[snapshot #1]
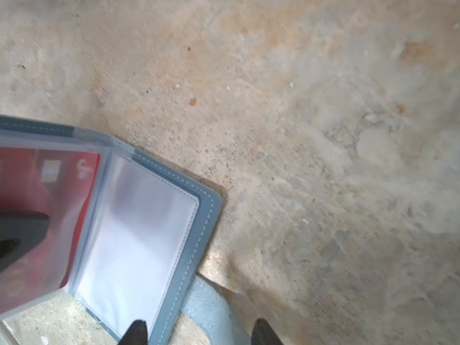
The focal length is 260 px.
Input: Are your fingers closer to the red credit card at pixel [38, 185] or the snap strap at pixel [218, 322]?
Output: the snap strap
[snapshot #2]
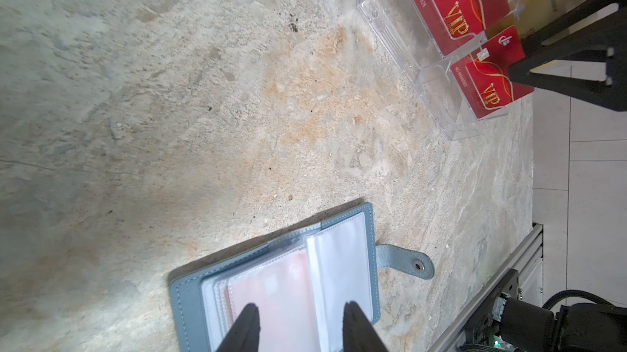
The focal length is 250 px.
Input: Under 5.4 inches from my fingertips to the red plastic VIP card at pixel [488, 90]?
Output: no
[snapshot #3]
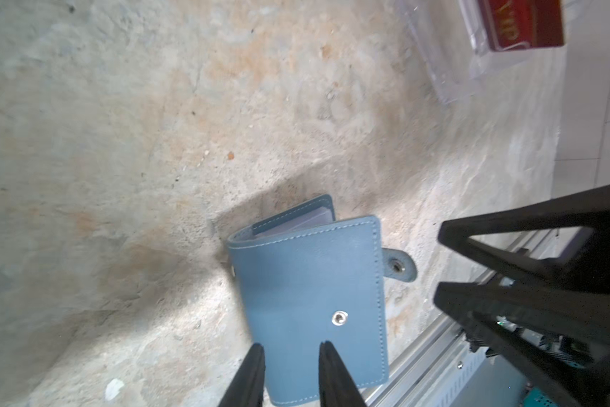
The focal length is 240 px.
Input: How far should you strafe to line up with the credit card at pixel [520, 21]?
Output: 6.7 inches right
